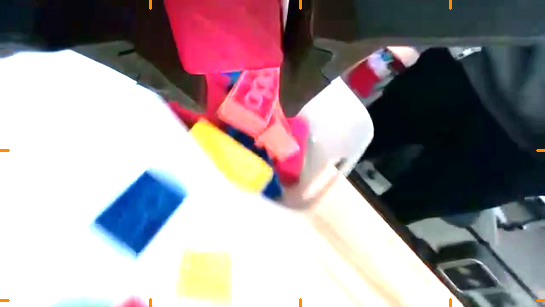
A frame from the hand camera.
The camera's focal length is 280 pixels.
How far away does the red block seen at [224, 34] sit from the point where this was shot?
That's 76mm.

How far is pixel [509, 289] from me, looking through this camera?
Estimated at 292mm.

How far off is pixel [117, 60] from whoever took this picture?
Roughly 64mm from the viewpoint.

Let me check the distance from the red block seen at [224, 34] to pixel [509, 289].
388mm or so.

